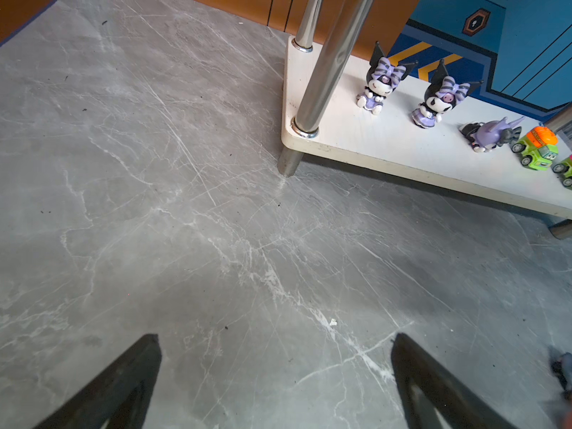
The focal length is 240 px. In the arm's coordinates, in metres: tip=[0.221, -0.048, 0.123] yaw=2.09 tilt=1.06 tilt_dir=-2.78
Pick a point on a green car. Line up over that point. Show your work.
Green car: at (538, 158)
Spot straight below the gripper: (237, 361)
Offset right in the picture ≈ 0.368 m
Offset up in the picture ≈ 0.218 m
Picture right, in the arm's axes = (cos(yaw), sin(yaw)) = (cos(2.09), sin(2.09)) = (-0.496, 0.868)
Picture up, in the arm's axes = (-sin(yaw), cos(yaw)) = (-0.868, -0.496)
Move = offset right * picture right + offset up * picture up = 0.368 * (-0.496, 0.868) + 0.218 * (-0.868, -0.496) = (-0.372, 0.211) m
Goal = tip + move = (0.221, -0.048) + (-0.372, 0.211) = (-0.151, 0.163) m
Length of the move = sqrt((-0.372)^2 + 0.211^2) = 0.428 m
Lined up to begin with (within 0.02 m)? 0.428 >= 0.02, so no
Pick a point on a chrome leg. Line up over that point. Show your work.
Chrome leg: at (290, 157)
Spot straight below the gripper: (237, 361)
Offset right in the picture ≈ 0.039 m
Offset up in the picture ≈ 0.187 m
Picture right, in the arm's axes = (cos(yaw), sin(yaw)) = (cos(2.09), sin(2.09)) = (-0.496, 0.868)
Picture up, in the arm's axes = (-sin(yaw), cos(yaw)) = (-0.868, -0.496)
Move = offset right * picture right + offset up * picture up = 0.039 * (-0.496, 0.868) + 0.187 * (-0.868, -0.496) = (-0.182, -0.059) m
Goal = tip + move = (0.221, -0.048) + (-0.182, -0.059) = (0.039, -0.107) m
Length of the move = sqrt((-0.182)^2 + (-0.059)^2) = 0.191 m
Lined up to begin with (within 0.02 m)? 0.191 >= 0.02, so no
